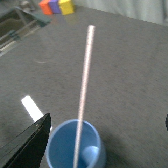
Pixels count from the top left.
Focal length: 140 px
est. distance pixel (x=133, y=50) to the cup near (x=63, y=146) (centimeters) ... 34
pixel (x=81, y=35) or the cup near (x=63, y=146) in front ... cup near (x=63, y=146)
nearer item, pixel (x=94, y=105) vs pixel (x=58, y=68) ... pixel (x=94, y=105)
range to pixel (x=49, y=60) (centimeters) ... 53
